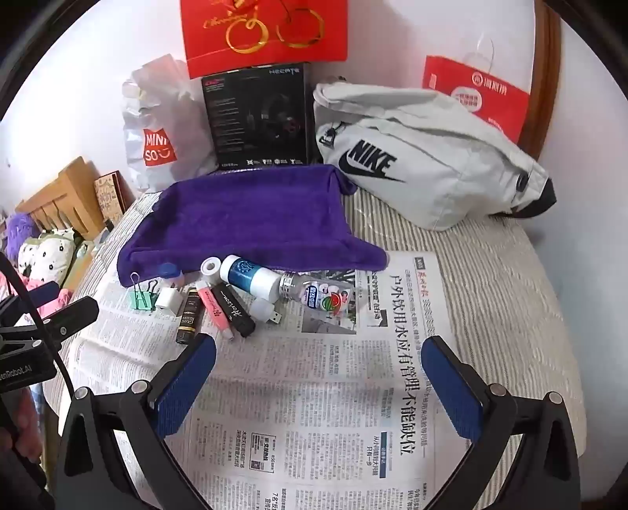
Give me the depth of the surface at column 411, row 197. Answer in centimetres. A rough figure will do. Roughly 34 cm from the viewpoint.
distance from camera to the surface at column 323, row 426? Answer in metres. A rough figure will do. The surface at column 323, row 426 sits about 0.19 m away.
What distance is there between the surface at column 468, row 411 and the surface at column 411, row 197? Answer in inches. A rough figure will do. Somewhere around 13 in.
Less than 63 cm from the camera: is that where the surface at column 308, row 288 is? Yes.
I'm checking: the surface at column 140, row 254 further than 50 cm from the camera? No.
